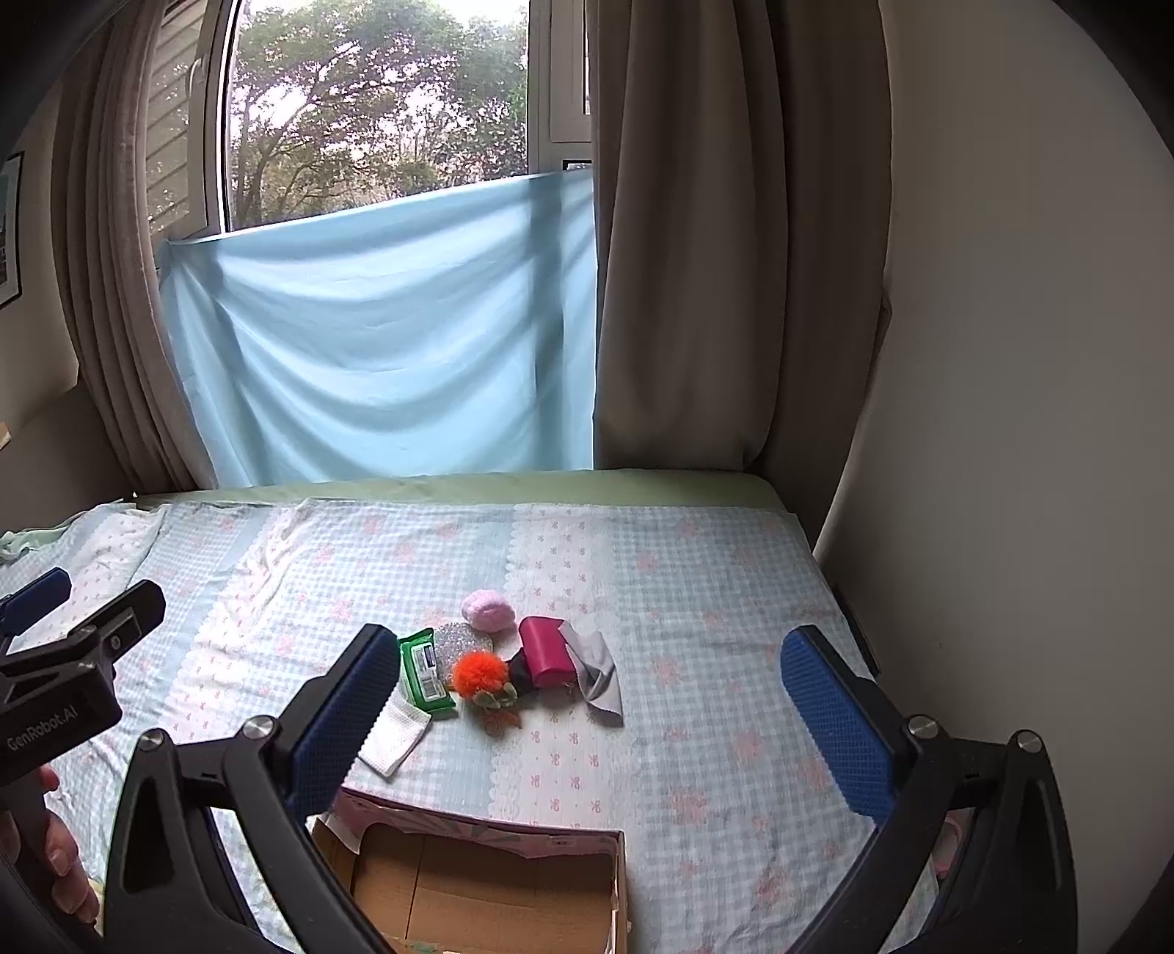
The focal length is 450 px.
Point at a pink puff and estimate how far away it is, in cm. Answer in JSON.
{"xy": [487, 610], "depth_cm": 61.2}
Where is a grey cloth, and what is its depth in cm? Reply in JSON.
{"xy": [599, 672], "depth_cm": 56.7}
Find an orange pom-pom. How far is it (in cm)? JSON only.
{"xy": [479, 674], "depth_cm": 51.9}
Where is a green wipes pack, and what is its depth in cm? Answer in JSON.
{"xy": [424, 672], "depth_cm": 54.1}
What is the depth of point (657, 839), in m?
0.400
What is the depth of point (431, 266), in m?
0.881
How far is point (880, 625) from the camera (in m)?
0.735
